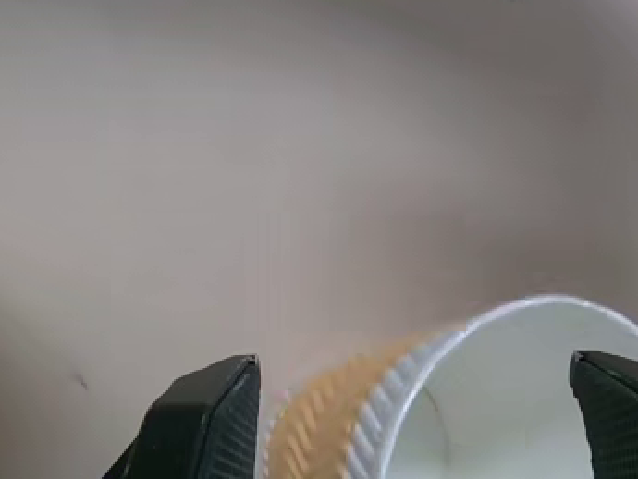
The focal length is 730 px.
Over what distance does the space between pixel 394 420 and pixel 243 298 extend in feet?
0.267

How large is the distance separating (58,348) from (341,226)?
8.3cm

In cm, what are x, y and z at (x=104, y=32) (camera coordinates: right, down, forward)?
(-5.5, -5.3, 19.2)

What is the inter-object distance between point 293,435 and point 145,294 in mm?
52

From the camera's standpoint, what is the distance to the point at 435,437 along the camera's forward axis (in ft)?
0.697

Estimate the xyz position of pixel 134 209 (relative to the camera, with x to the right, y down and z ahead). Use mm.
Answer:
(-47, -7, 189)

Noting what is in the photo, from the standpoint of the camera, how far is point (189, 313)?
0.626ft

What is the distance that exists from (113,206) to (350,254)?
0.219ft

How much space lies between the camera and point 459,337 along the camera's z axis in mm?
124

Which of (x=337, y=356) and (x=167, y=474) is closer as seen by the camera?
(x=167, y=474)

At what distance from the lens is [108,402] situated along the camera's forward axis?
0.179 m

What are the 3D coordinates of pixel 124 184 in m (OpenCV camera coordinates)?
(-0.049, -0.014, 0.189)

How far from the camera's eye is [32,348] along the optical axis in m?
0.175

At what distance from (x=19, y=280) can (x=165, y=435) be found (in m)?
0.117

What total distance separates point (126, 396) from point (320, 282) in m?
0.061

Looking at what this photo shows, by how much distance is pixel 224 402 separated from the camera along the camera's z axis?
3.14 inches

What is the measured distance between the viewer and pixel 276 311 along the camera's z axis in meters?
0.200

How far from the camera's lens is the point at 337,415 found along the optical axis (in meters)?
0.149

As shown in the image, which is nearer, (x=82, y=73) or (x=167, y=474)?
(x=167, y=474)

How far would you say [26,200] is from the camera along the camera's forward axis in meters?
0.179
